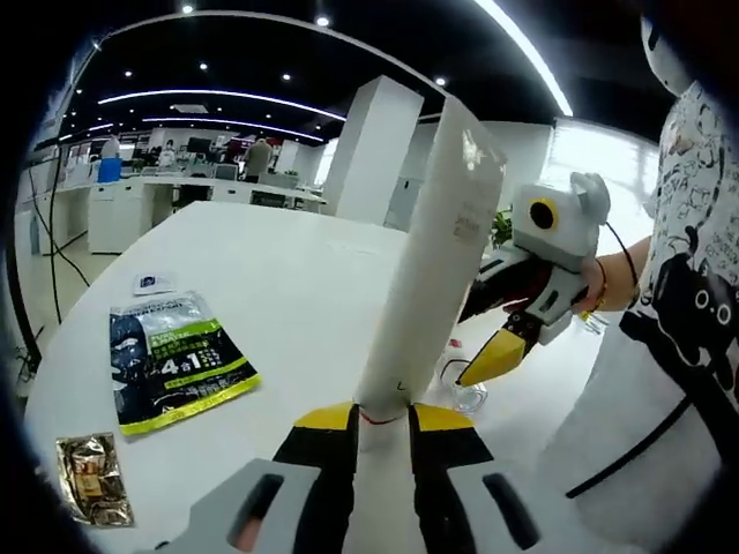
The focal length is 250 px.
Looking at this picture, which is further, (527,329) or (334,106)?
(334,106)

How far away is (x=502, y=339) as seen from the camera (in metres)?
0.143

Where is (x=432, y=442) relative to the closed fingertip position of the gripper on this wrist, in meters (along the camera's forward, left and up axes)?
(-0.052, -0.021, -0.002)

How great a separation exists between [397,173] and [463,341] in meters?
2.942

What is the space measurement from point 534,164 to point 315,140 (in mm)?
4888

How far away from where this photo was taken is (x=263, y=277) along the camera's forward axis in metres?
0.314

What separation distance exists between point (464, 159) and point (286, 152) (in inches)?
248.89

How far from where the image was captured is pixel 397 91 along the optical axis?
2.226m

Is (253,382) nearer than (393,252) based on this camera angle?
Yes

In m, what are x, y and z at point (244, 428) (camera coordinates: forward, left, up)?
(0.117, 0.085, -0.084)

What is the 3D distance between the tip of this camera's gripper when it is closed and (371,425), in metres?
0.053

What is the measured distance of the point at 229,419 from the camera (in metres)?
0.118

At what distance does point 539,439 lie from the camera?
16.4 centimetres

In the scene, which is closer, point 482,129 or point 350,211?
point 482,129

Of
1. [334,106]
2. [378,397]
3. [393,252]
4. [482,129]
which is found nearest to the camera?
[482,129]

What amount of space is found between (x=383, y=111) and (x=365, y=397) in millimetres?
3107

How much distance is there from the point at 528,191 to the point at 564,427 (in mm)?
247

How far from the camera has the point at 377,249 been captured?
0.687 meters

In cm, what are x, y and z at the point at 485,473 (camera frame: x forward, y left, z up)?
(5.0, -2.9, -5.1)

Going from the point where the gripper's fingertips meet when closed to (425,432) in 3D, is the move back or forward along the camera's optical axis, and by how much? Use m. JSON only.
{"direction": "back", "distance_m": 0.044}

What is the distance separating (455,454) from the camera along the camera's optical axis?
0.063m

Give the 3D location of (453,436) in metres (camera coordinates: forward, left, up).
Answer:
(0.074, -0.026, -0.052)

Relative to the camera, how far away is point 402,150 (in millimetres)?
2669

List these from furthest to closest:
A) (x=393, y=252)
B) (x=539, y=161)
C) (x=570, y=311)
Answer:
(x=539, y=161), (x=393, y=252), (x=570, y=311)

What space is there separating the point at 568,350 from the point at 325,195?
3.107 metres

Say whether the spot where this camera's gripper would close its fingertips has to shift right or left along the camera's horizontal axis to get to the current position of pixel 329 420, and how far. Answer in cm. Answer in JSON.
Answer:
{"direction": "left", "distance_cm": 1.8}

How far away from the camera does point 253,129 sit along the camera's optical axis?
4.288m
